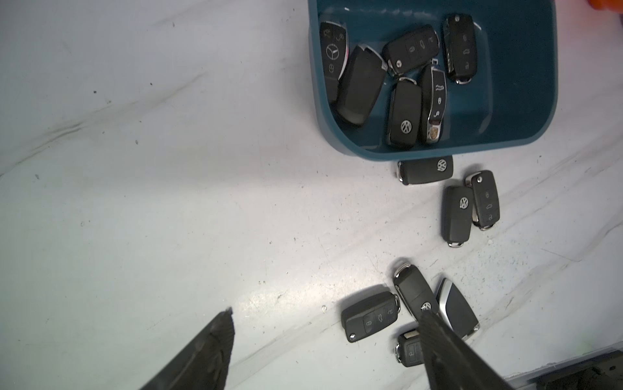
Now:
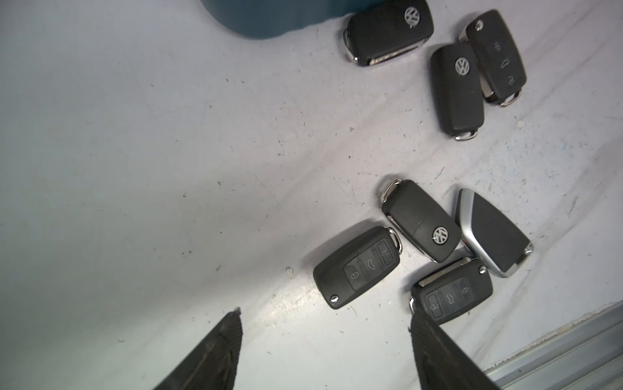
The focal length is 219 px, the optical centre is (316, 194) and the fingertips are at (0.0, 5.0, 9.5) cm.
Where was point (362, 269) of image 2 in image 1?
[374, 320]
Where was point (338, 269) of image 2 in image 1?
[360, 317]
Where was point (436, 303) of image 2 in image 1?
[413, 351]
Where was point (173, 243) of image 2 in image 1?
[255, 273]
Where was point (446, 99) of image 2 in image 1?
[449, 219]
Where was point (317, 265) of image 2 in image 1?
[344, 309]
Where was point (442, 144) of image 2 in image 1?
[439, 244]
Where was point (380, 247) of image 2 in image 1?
[388, 307]
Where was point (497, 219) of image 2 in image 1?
[461, 303]
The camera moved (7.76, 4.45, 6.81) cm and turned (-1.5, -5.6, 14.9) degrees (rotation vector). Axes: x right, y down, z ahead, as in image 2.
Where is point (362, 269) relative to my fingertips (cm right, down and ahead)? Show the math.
In image 1: (374, 320)
Lens distortion: small
Corrected for the turn = (374, 320) rotated by (1.5, 5.6, -14.9) degrees = (427, 295)
Disparity in x = 427 - 362 = 65 px
Pixels from centre = 427 - 316 = 111 px
Depth = (focal length · move right - pixels from centre · move ahead) / disparity = (219 · 7.76 - 111 · 6.81) / 65 = (1699.44 - 755.91) / 65 = 943.53 / 65 = 14.5 cm
Right of the camera ≈ 3.0 cm
Down from the camera ≈ 4.6 cm
From the fingertips = (right, down, depth) - fingertips = (3.0, 4.6, 14.5) - (0.0, 5.0, 9.5) = (3.0, -0.4, 5.0) cm
Between the fingers? no
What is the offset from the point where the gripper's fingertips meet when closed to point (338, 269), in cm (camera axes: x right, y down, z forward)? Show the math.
In image 1: (360, 317)
Lens distortion: small
Corrected for the turn = (360, 317) rotated by (1.5, 5.6, -14.9) degrees = (412, 295)
Disparity in x = 412 - 338 = 74 px
Pixels from centre = 412 - 316 = 96 px
Depth = (focal length · move right - pixels from centre · move ahead) / disparity = (219 · 7.76 - 96 · 6.81) / 74 = (1699.44 - 653.76) / 74 = 1045.68 / 74 = 14.1 cm
Right of the camera ≈ 1.4 cm
Down from the camera ≈ 4.6 cm
From the fingertips = (right, down, depth) - fingertips = (1.4, 4.6, 14.1) - (0.0, 5.0, 9.5) = (1.4, -0.4, 4.6) cm
Between the fingers? no
